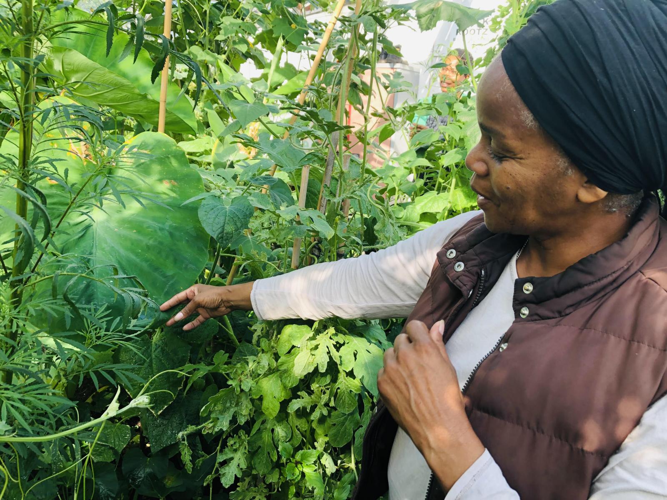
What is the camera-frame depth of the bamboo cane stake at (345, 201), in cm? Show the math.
Opposite edges: (347, 153), (341, 257)
Actual size across the line of sight ≈ 27.1 cm
Size in pixels = √((347 - 341)² + (257 - 153)²) = 104 px
Focal length ≈ 540 px
Distance = focal length × actual size / size in pixels = 540 × 27.1 / 104 = 140.7 cm
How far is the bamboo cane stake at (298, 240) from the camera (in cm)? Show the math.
Opposite edges: (306, 165), (294, 269)
Actual size across the line of sight ≈ 23.9 cm
Size in pixels = √((306 - 294)² + (269 - 165)²) = 105 px
Distance = focal length × actual size / size in pixels = 540 × 23.9 / 105 = 122.9 cm
